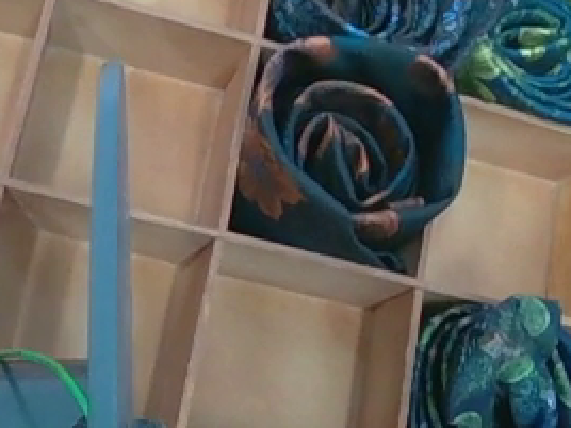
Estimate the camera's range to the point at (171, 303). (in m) 0.385
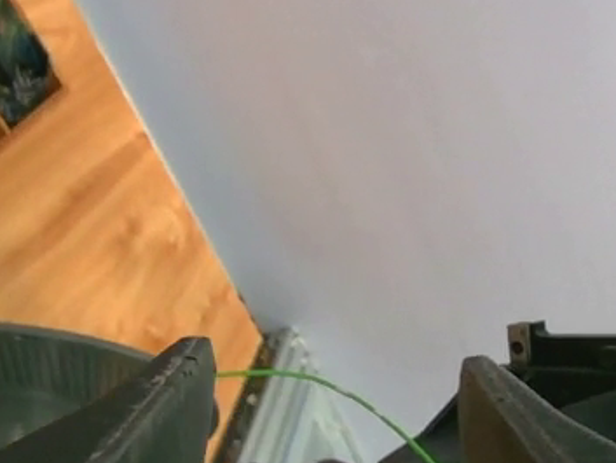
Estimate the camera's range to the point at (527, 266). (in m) 0.824
